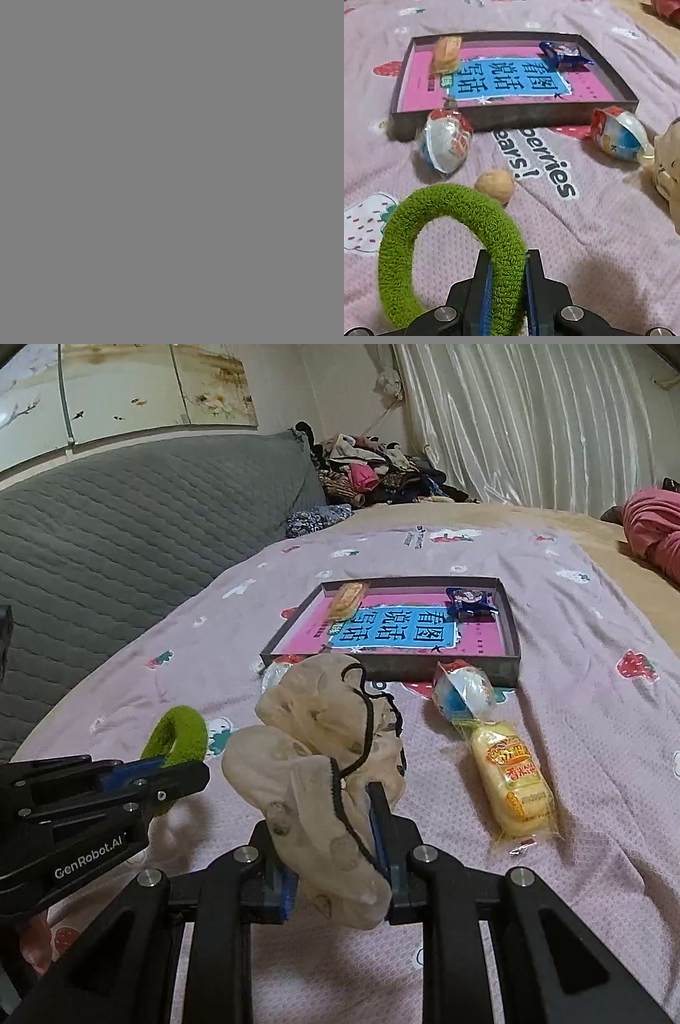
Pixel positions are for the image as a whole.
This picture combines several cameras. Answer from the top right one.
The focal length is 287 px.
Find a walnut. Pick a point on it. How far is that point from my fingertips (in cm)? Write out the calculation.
Where the fingertips would meet: at (511, 259), depth ≈ 13.1 cm
Walnut: at (495, 186), depth ≈ 23.6 cm
Forward = object depth - fingertip depth = 23.6 - 13.1 = 10.5 cm
Right of the fingertips ≈ -1.3 cm
Down from the fingertips ≈ -3.3 cm
Total distance = √(forward² + right² + down²) = √(10.5² + (-1.3)² + (-3.3)²) = 11.1 cm
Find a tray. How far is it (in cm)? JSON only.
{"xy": [517, 117], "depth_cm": 31.9}
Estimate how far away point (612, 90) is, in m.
0.387
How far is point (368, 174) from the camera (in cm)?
25.8
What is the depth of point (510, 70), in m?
0.409
